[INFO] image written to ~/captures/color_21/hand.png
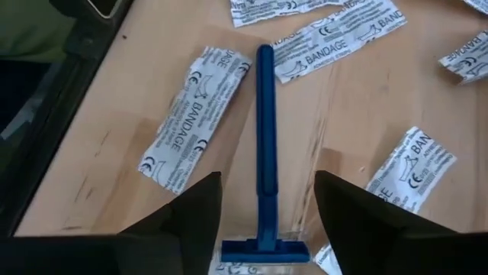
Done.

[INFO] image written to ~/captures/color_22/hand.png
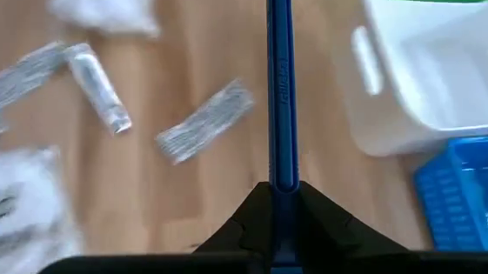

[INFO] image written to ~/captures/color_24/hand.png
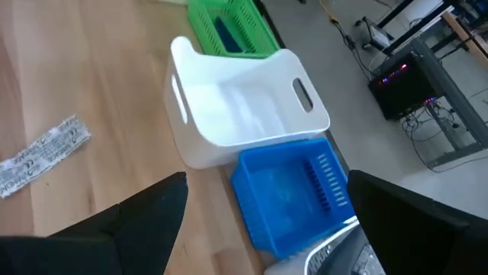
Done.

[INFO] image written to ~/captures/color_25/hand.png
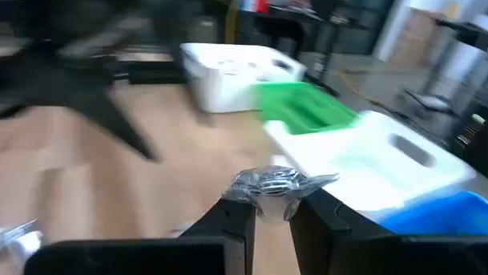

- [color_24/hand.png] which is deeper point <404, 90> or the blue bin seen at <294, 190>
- Point <404, 90>
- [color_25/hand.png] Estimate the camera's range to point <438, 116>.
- 2.865 m
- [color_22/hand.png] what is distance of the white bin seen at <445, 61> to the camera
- 0.300 m
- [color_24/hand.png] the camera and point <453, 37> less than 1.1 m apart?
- Nope
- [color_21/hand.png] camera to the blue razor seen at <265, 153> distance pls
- 0.119 m
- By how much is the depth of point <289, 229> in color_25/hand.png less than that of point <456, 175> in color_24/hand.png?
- 2.437 m
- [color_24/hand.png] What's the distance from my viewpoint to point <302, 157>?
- 0.363 m
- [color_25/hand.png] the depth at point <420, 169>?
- 0.316 m
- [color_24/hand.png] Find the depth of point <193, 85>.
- 0.348 m
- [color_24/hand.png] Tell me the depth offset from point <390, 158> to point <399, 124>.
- 0.371 m
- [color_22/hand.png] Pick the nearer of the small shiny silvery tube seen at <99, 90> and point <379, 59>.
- Point <379, 59>
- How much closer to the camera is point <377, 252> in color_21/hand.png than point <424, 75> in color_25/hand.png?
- 3.886 m
